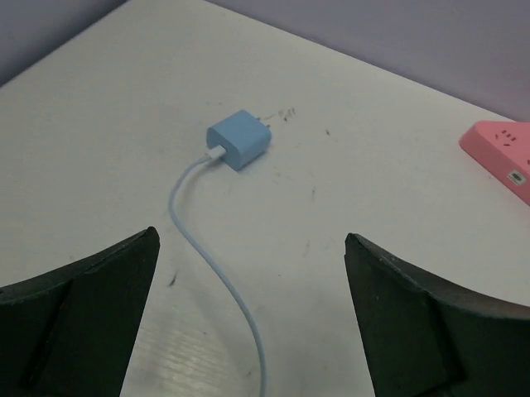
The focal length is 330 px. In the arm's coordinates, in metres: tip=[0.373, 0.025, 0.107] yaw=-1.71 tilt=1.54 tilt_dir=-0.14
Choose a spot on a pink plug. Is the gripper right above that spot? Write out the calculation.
Pink plug: pixel (498, 144)
Spot straight below the gripper: (223, 308)
Gap right in the picture ≈ 0.285 m
Gap up in the picture ≈ 0.198 m
Picture right, in the arm's axes = (cos(yaw), sin(yaw)) = (cos(-1.71), sin(-1.71)) = (-0.139, -0.990)
Picture up, in the arm's axes = (-sin(yaw), cos(yaw)) = (0.990, -0.139)
Move = gap right × picture right + gap up × picture up = 0.285 × (-0.139, -0.990) + 0.198 × (0.990, -0.139) = (0.156, -0.310) m
New position = tip + move = (0.373, 0.025) + (0.156, -0.310) = (0.529, -0.285) m
Length of the move = √(0.156² + (-0.310)²) = 0.347 m
Lined up (within 0.02 m)? 0.347 ≥ 0.02, so no
